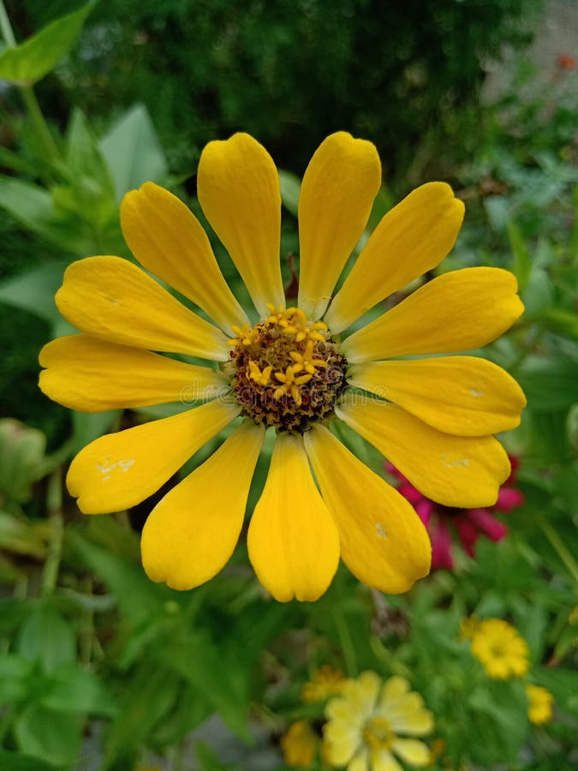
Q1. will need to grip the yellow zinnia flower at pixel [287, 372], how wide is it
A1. 65 millimetres.

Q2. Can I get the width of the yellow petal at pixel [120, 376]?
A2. 9 millimetres.

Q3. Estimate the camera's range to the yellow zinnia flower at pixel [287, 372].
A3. 153 millimetres.

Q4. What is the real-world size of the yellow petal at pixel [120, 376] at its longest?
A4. 27 millimetres.

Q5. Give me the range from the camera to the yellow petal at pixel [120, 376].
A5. 146 millimetres.

